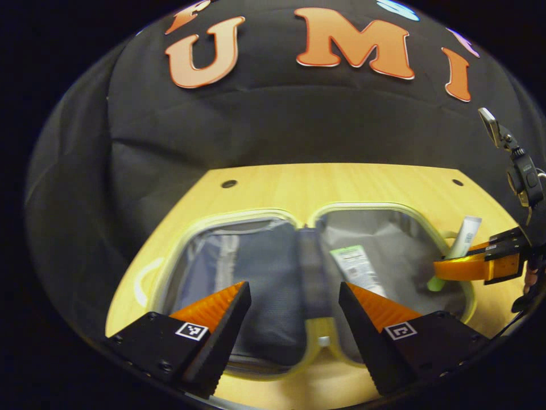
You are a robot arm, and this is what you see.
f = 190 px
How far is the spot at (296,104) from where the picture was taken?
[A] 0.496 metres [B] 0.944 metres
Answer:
A
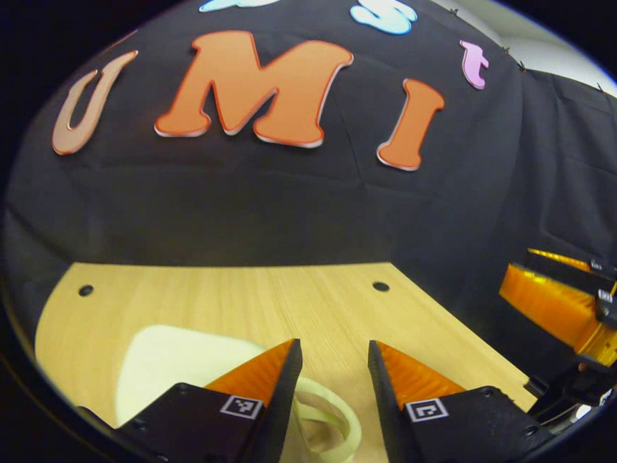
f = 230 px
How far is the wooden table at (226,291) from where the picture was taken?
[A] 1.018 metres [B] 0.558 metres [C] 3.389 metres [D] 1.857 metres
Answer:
B
